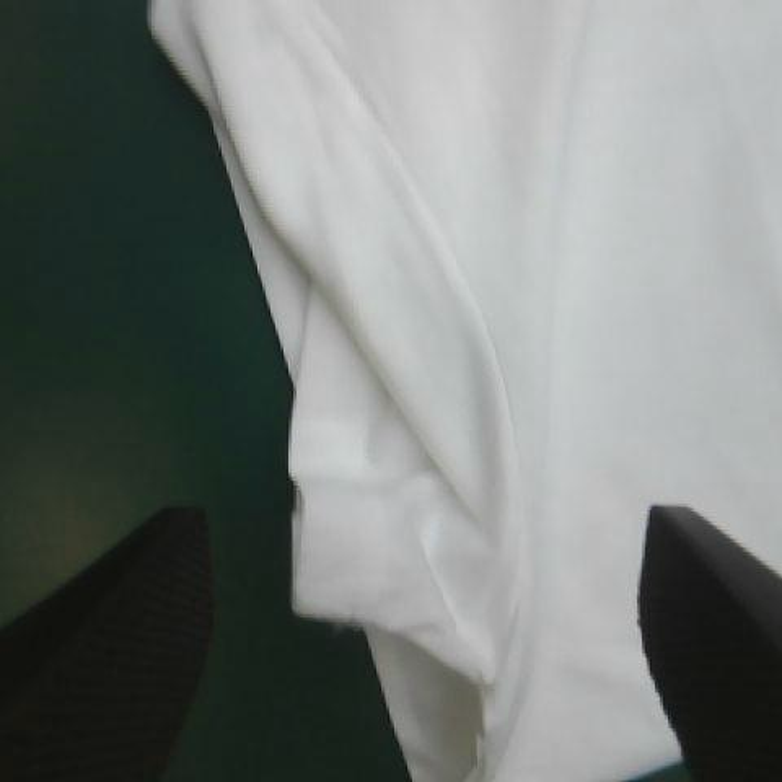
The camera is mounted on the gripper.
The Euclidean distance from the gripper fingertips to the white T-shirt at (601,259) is 15.7 centimeters.
